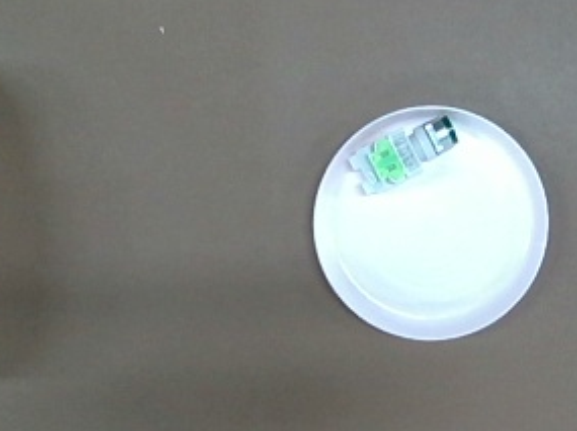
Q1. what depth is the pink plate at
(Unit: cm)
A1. Around 63.5 centimetres.

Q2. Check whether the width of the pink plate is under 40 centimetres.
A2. Yes.

